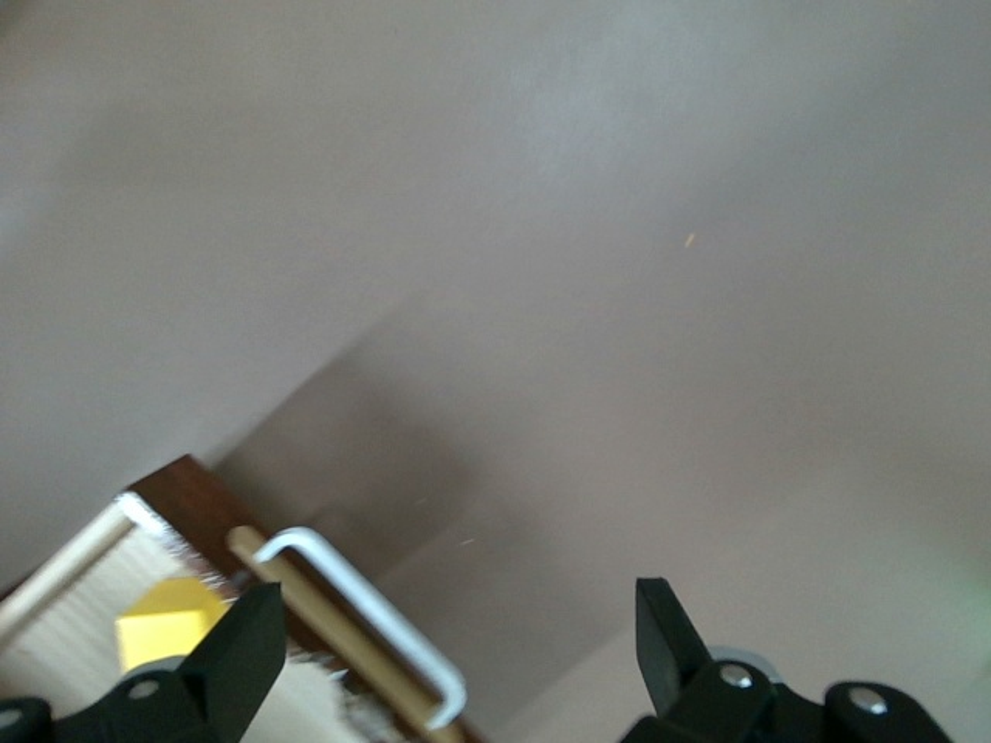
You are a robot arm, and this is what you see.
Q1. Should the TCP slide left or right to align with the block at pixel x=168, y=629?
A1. Measured against the claw, the block at pixel x=168, y=629 lies left.

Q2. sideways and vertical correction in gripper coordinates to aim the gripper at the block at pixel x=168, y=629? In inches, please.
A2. In the gripper's frame, pointing the fingers straight at the block at pixel x=168, y=629 calls for a shift of 7.3 inches left and 4.5 inches down.

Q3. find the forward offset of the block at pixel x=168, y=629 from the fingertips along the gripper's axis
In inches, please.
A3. Depth-wise, along the approach, the block at pixel x=168, y=629 lies in front of the fingers by 7.1 inches.

